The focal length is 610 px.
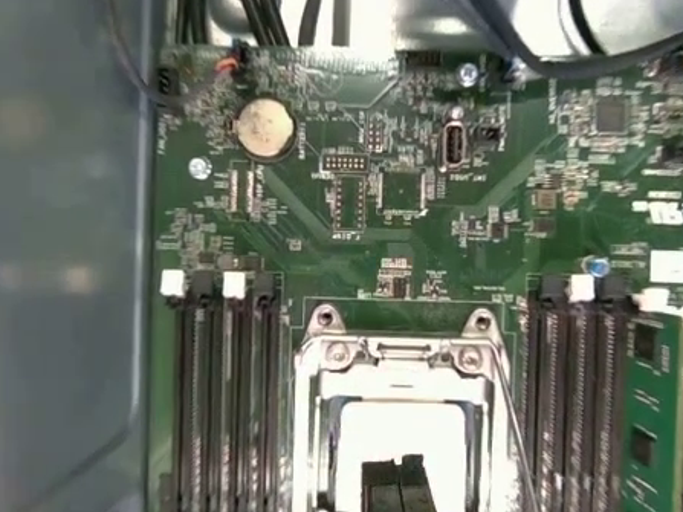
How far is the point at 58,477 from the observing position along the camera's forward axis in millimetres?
163

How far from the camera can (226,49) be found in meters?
0.216

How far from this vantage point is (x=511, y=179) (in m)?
0.213

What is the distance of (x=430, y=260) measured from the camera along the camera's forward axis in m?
0.215

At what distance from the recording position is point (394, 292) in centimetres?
21.5

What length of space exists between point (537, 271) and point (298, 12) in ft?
0.433

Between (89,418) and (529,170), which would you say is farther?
(529,170)

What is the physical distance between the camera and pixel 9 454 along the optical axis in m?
0.140

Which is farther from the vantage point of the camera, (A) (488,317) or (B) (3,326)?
(A) (488,317)

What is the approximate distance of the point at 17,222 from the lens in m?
0.138

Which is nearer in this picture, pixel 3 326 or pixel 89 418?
pixel 3 326

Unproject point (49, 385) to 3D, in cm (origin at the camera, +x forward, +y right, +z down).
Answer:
(15.7, -7.4, 3.3)

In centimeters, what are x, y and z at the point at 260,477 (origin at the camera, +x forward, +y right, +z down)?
(21.8, -2.9, 7.8)

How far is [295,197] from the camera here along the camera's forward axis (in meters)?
0.217

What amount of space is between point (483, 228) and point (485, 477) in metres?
0.087

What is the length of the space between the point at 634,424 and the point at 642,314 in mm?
37

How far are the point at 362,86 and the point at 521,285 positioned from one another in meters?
0.090
